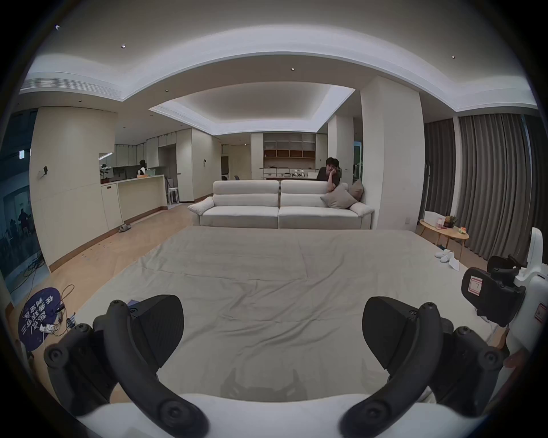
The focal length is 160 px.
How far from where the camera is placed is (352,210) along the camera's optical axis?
2221mm

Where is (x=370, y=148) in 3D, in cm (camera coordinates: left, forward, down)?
(-138.0, 191.7, -103.0)

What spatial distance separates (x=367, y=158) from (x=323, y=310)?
2327mm

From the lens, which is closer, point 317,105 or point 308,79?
point 308,79

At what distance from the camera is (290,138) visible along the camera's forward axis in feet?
18.128

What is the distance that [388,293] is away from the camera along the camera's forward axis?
0.497 m

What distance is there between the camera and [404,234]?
104.1 cm

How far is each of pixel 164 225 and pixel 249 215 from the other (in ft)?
5.905

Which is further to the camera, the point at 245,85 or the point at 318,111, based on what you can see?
the point at 318,111

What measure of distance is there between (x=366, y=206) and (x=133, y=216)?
4.556 metres

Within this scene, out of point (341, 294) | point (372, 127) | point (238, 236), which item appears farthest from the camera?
point (372, 127)

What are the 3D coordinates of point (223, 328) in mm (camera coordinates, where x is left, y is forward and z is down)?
(151, 393, 321)

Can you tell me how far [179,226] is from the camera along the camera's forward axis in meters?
2.595

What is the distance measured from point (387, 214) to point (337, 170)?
3.536ft

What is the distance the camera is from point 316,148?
5.533 metres

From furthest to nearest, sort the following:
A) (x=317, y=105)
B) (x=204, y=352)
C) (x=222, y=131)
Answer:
1. (x=222, y=131)
2. (x=317, y=105)
3. (x=204, y=352)

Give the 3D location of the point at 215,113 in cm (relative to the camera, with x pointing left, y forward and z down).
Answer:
(166.7, 375.4, -300.5)

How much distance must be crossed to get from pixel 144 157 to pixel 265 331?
680.2cm

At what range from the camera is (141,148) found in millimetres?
4360

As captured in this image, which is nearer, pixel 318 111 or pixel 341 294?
pixel 341 294

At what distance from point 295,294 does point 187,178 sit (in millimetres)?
5120

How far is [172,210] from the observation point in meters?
3.816

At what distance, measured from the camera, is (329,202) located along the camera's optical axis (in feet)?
7.920
